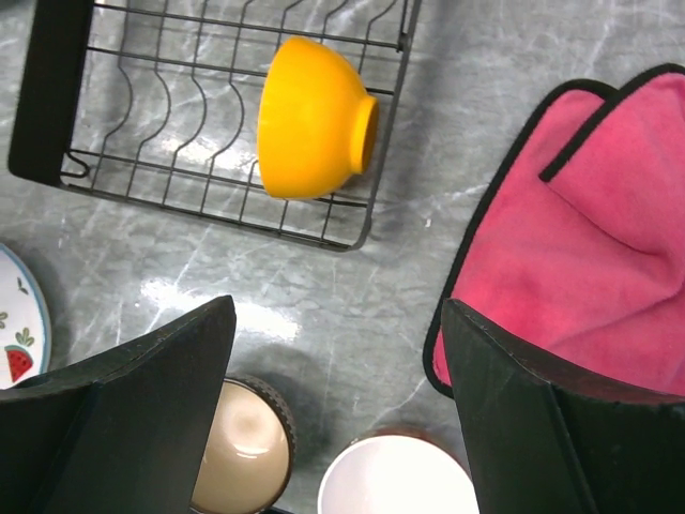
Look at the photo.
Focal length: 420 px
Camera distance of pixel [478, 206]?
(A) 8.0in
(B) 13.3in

(B) 13.3in

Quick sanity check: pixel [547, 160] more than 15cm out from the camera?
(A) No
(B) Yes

(B) Yes

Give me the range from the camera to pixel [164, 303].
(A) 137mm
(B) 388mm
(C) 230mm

(B) 388mm

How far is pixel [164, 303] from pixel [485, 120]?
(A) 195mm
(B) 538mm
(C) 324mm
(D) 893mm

(C) 324mm

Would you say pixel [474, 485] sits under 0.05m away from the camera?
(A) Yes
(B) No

(B) No

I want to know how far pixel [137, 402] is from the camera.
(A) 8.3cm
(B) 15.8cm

(A) 8.3cm

